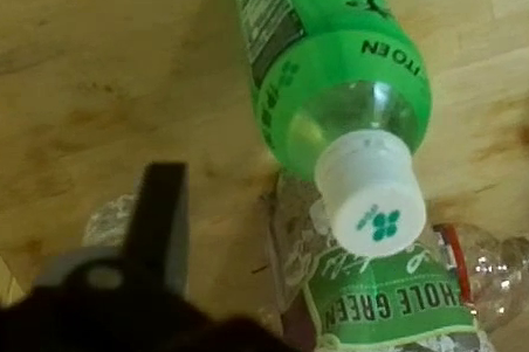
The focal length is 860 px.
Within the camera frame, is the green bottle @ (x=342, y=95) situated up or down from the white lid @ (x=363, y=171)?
up
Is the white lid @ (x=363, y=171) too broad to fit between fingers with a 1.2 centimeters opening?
yes
